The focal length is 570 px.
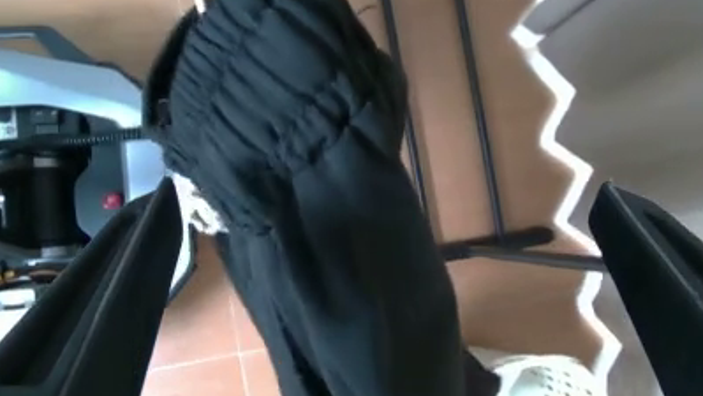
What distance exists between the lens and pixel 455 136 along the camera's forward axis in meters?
1.314

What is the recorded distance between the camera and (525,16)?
1.343 metres

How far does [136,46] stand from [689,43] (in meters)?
1.031

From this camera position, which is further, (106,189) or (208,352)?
(208,352)

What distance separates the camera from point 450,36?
1.321m

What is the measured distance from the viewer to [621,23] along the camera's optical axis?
3.592 ft

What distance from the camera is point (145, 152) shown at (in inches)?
37.89

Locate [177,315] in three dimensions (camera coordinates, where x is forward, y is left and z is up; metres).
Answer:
(1.223, 0.382, -0.260)

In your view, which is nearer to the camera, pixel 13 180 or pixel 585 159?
pixel 13 180

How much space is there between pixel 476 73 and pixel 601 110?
0.936ft

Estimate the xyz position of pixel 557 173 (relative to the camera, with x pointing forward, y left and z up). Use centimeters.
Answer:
(134.7, -48.7, 5.7)

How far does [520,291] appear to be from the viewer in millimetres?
1329

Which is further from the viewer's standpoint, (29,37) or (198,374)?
(198,374)

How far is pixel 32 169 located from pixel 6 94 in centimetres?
13.0

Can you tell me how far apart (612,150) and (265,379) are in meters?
0.917

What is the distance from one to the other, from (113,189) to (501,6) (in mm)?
945

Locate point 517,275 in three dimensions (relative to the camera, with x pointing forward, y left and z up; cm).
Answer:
(132.7, -38.9, -18.4)

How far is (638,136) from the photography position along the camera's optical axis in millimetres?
1143

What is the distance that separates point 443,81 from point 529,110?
217mm

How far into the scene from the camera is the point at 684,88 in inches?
38.36

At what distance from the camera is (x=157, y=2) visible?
1194 mm
